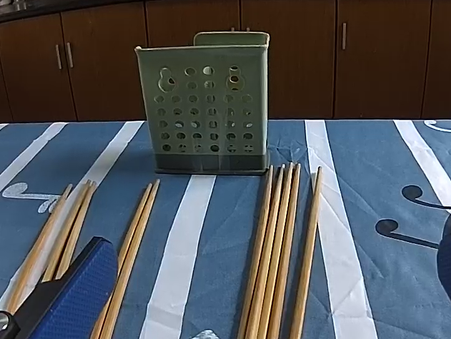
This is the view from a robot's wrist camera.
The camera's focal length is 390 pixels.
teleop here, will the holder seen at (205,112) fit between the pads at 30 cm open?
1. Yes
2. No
1

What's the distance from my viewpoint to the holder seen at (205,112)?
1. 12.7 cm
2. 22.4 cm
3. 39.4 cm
3

